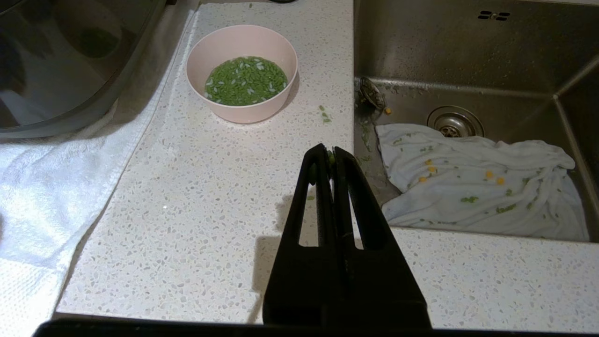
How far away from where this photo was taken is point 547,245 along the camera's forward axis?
293 mm

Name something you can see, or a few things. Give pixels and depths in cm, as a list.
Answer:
- bowl [241,45]: 38.0 cm
- stained white cloth [478,183]: 52.6 cm
- white towel [47,187]: 32.0 cm

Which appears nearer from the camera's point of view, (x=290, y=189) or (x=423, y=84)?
(x=290, y=189)

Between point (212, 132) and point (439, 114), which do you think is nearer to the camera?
point (212, 132)

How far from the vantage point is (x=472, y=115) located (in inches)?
23.91

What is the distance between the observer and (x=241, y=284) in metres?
0.284

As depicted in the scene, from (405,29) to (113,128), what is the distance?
0.478 metres

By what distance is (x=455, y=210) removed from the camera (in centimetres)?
50.1

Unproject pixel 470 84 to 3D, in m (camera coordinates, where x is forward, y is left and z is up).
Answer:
(0.619, -0.352, 0.175)

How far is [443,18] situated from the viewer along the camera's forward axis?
0.502 meters

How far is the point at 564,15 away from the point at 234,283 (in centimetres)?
65.1

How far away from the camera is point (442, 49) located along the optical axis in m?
0.555

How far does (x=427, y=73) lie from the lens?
0.600 meters

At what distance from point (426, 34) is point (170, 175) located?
482 millimetres

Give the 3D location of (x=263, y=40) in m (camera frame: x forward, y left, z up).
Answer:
(0.375, 0.045, 0.159)

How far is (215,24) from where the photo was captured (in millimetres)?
426

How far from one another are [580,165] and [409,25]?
0.439 m
